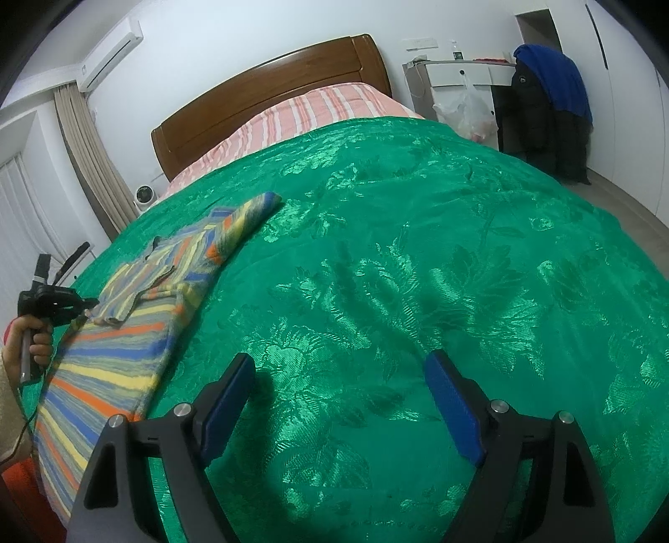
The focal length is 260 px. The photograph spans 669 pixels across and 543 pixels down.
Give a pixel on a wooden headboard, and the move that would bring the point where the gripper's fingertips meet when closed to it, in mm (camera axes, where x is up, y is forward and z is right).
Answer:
(272, 84), offset (1366, 1153, -442)

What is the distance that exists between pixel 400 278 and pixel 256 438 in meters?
0.11

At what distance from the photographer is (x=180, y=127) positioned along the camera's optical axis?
1411 millimetres

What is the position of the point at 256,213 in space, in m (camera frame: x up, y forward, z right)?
(0.078, 0.263, -0.089)

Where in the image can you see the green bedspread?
(418,250)

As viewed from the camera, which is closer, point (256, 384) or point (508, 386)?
point (508, 386)

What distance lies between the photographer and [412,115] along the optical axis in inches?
35.27

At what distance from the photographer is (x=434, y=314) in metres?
0.12

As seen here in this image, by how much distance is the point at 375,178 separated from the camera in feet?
0.87

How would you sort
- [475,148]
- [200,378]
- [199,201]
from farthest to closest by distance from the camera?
[199,201], [475,148], [200,378]

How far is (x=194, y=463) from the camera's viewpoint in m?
0.05

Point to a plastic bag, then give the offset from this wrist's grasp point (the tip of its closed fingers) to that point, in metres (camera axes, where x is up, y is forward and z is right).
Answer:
(460, 104), offset (1.029, 0.917, 0.664)

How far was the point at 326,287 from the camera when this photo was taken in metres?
0.16

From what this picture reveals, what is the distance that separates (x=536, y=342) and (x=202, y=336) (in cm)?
19.9

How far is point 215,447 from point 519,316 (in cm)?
14.1

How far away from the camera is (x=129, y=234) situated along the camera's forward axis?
68.3cm

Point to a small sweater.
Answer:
[125, 355]

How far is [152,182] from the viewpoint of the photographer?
1.74 meters

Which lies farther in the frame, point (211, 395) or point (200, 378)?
point (200, 378)

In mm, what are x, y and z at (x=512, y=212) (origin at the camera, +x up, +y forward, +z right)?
(56, 159, 133)

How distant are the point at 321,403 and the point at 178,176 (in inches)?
79.38
